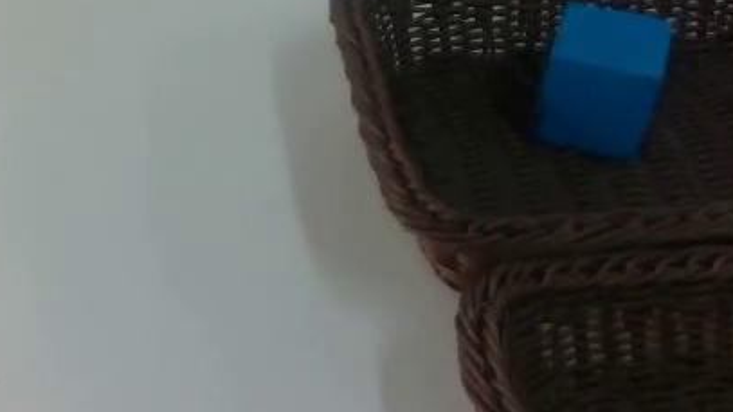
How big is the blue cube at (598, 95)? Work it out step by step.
True span ≈ 6.9 cm
Opposite edges: (585, 153), (619, 10)
Span in pixels = √((619 − 585)² + (153 − 10)²) = 147 px
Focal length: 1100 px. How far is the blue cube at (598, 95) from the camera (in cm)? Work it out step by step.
Depth = focal length × true span / span in pixels = 1100 × 6.9 / 147 = 51.6 cm
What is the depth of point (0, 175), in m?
0.546
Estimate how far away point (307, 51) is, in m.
0.614
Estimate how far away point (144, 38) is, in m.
0.620
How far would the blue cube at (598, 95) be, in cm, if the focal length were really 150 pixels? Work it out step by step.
Depth = focal length × true span / span in pixels = 150 × 6.9 / 147 = 7.0 cm
